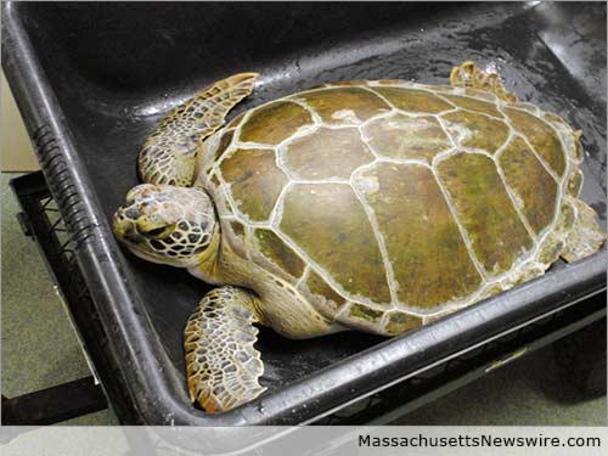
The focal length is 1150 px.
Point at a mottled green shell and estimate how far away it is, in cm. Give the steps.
Location: (393, 197)
Endpoints: (200, 179), (575, 193)
Size in the image = sqrt((575 - 200)**2 + (193 - 179)**2) = 375 px
True size ~ 56.0 cm
Depth = focal length * true size / size in the image = 1150 * 56.0 / 375 = 171.7 cm
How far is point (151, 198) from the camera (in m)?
1.654
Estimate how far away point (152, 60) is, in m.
1.959
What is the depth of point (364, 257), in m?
1.676
